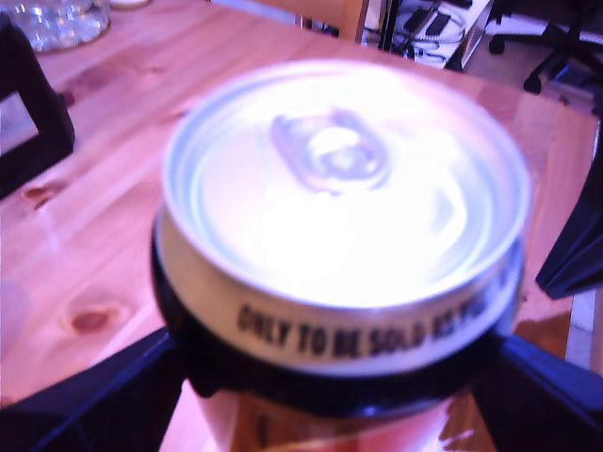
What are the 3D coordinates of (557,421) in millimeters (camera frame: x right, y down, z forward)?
(49, 37, 84)

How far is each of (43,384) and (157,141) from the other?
0.245 meters

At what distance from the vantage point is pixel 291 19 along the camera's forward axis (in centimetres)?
71.1

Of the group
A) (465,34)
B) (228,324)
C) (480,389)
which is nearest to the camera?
(228,324)

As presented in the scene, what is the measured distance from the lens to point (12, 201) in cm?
36.2

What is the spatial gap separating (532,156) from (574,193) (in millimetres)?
57

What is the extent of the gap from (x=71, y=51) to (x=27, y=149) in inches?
9.23

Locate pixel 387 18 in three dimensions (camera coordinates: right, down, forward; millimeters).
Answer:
(214, -573, 1152)

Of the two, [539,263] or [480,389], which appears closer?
[480,389]

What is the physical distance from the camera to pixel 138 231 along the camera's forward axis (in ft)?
1.143

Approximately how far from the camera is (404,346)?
0.080m

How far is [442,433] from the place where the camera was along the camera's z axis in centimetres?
25.4

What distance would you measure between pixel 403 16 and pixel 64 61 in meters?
1.210

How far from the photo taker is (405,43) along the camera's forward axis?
129.9 cm

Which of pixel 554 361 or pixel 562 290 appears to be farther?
pixel 562 290

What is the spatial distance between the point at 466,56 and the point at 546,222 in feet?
5.322

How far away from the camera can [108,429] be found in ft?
0.292

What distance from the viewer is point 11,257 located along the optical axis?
0.325m

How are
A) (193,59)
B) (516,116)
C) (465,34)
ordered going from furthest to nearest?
(465,34) → (193,59) → (516,116)

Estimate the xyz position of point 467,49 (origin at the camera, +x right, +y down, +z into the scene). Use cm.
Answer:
(62.6, -71.3, 168.0)

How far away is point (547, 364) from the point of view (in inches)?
3.67

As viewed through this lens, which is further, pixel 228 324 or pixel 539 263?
pixel 539 263

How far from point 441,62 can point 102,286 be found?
1.194 m
